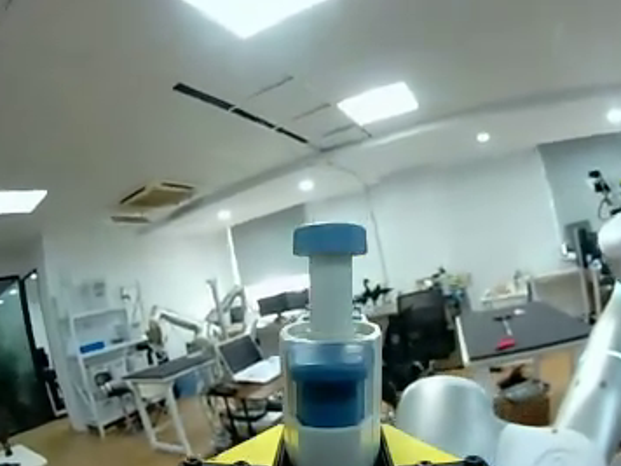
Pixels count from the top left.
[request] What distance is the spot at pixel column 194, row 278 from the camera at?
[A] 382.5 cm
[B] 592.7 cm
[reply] B
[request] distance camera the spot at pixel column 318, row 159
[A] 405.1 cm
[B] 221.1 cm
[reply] A
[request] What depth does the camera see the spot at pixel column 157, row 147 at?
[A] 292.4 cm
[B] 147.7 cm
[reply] A
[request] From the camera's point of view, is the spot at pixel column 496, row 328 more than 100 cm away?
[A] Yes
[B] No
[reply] A
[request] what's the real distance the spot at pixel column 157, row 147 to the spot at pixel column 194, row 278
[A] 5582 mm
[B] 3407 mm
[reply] B
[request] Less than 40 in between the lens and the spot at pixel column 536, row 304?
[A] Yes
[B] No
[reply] B
